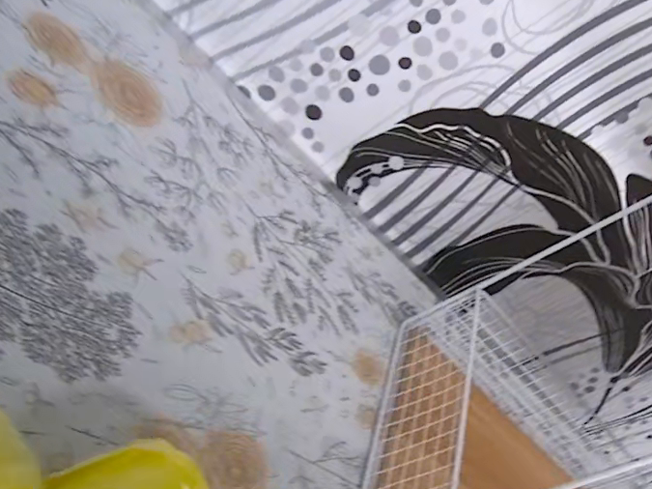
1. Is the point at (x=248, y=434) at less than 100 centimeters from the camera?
yes
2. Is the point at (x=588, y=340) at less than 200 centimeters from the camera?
yes
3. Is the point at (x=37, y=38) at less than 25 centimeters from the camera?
no
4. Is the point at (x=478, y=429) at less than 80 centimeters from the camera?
yes
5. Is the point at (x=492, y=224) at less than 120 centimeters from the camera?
yes
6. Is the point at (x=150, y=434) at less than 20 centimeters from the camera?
no
